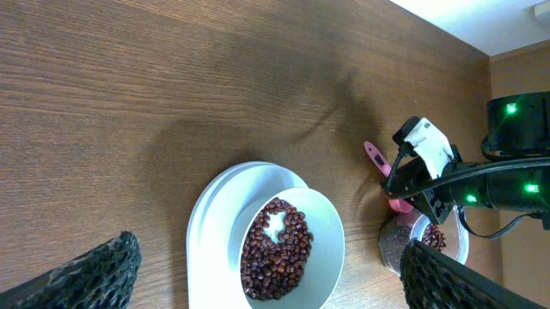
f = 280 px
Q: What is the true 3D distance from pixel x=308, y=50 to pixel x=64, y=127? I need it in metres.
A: 0.296 m.
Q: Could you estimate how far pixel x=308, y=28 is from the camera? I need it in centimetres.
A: 38.9 cm.
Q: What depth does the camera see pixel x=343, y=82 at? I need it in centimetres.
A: 42.5 cm.
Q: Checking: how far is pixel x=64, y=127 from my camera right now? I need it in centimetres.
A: 22.5 cm.
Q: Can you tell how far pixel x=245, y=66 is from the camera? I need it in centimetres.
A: 32.6 cm.
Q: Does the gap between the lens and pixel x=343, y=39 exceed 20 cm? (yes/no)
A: Yes.
